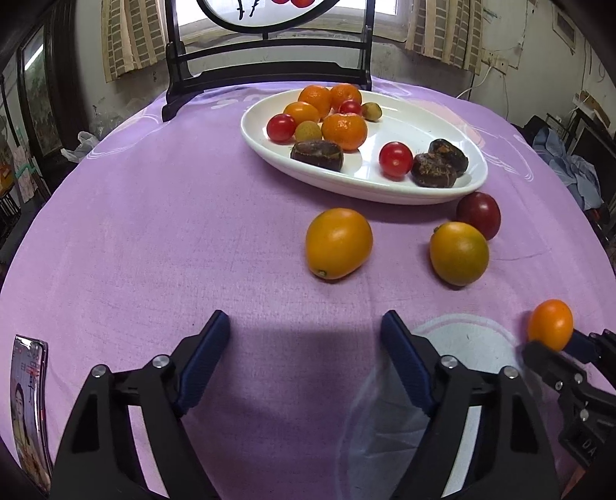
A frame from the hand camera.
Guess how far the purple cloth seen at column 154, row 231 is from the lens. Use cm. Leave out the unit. 15.2
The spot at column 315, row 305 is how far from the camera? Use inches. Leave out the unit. 4.9
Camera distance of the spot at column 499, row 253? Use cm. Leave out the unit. 14.8
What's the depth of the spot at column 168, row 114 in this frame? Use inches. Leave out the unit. 12.1
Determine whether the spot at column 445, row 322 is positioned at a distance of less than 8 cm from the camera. no
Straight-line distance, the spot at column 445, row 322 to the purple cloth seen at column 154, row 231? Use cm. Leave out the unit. 20.6
